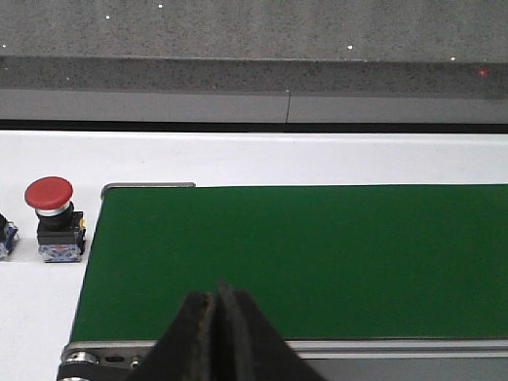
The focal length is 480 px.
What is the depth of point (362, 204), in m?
0.393
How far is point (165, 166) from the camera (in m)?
0.542
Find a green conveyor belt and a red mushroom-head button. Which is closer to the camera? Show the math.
Green conveyor belt: pixel (375, 260), depth ≈ 34.7 cm
Red mushroom-head button: pixel (49, 192), depth ≈ 39.4 cm
Depths: 34.7 < 39.4
Closer to the camera: green conveyor belt
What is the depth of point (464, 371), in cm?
32.4
